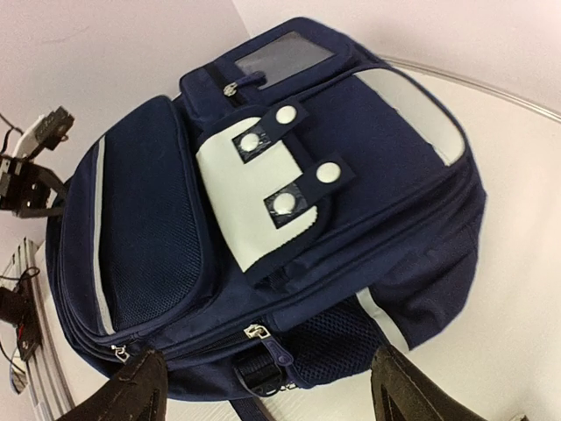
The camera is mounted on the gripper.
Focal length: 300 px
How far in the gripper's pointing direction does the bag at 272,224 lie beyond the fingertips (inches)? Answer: 3.6 inches.
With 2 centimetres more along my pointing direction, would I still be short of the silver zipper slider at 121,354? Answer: Yep.
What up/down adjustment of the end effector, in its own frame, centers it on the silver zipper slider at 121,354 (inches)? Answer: 3.4 inches down.
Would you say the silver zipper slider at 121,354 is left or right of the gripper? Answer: Left.
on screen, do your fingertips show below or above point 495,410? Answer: Above.
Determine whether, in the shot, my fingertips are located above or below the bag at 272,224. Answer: Below.
